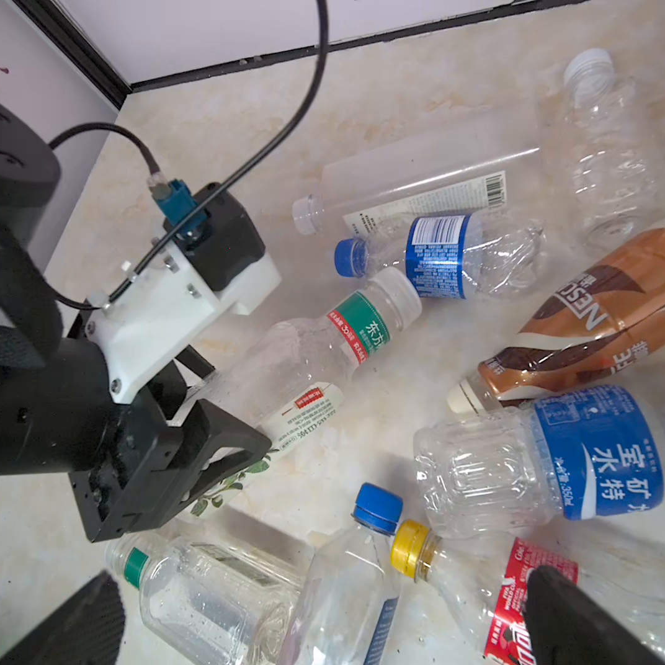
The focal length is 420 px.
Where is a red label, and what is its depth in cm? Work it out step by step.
Pixel: (337, 319)
Endpoints: (332, 310), (365, 360)
Size in the image = sqrt((365 - 332)^2 + (360 - 310)^2) = 60 px
Real size ≈ 3.7 cm
Depth = focal length * real size / size in the image = 420 * 3.7 / 60 = 25.9 cm
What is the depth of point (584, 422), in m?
0.22
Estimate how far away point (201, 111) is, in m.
0.58
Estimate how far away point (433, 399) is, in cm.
31.6
